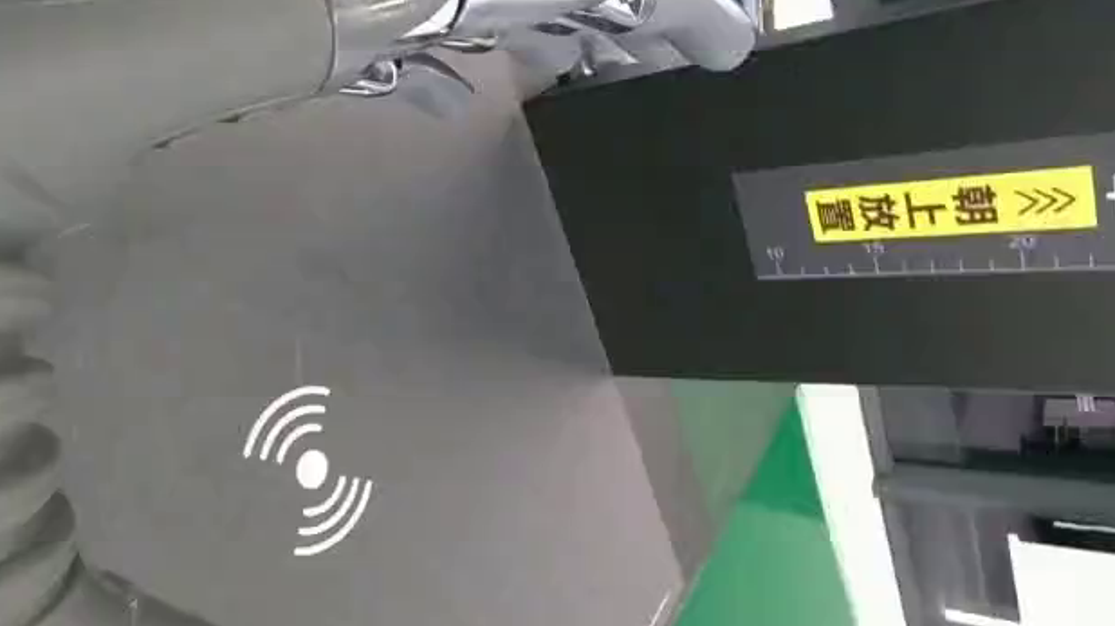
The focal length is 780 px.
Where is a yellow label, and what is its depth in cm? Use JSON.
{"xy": [1032, 201], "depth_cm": 24.3}
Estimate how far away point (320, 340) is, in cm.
25.0
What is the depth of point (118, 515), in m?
0.197
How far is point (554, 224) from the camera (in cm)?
35.1
